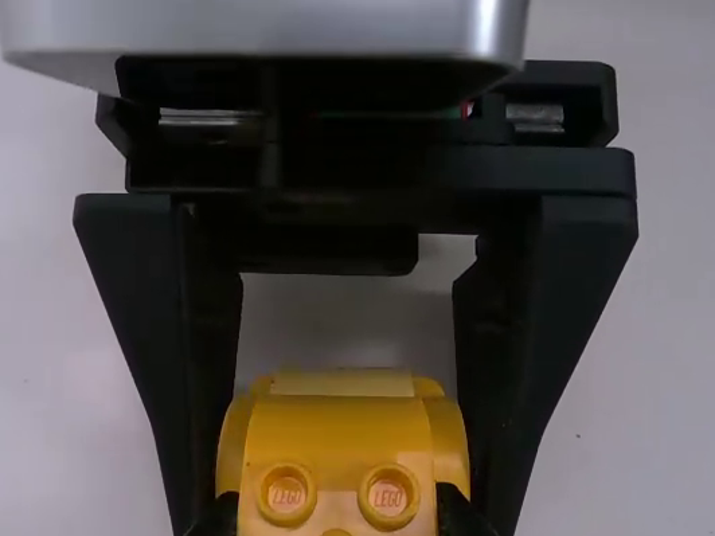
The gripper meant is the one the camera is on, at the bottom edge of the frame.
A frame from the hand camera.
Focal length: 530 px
Prompt: fingers to the studded yellow block how far
Response: About 15 millimeters.

